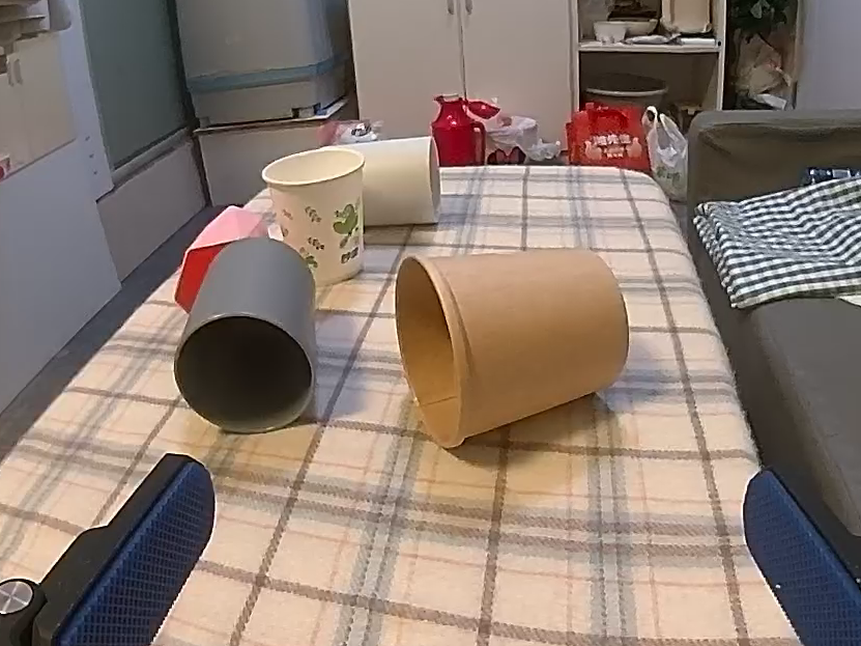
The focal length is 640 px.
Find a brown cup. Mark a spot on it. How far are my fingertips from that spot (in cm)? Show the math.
Where the fingertips would meet: at (487, 455), depth: about 12.9 cm
Brown cup: at (501, 337), depth: about 26.1 cm
Forward = object depth - fingertip depth = 26.1 - 12.9 = 13.2 cm
Right of the fingertips: about 0.7 cm
Down from the fingertips: about -1.3 cm
Straight-line distance = sqrt(forward^2 + right^2 + down^2) = sqrt(13.2^2 + 0.7^2 + (-1.3)^2) = 13.3 cm
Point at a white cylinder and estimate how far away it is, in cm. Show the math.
Position in the image: (398, 178)
Edge pixels: (391, 140), (400, 225)
Apparent size = sqrt((400 - 391)^2 + (225 - 140)^2) = 85 px
True size: about 6.8 cm
Distance from the camera = focal length * true size / apparent size = 640 * 6.8 / 85 = 51.2 cm
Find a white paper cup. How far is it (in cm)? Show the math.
Position in the image: (312, 188)
Edge pixels: (281, 229), (363, 203)
Apparent size = sqrt((363 - 281)^2 + (229 - 203)^2) = 86 px
True size: about 5.9 cm
Distance from the camera = focal length * true size / apparent size = 640 * 5.9 / 86 = 43.9 cm
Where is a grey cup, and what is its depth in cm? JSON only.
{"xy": [260, 389], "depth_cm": 33.2}
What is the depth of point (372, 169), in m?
0.490
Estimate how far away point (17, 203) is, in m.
1.156
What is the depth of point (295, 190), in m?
0.401
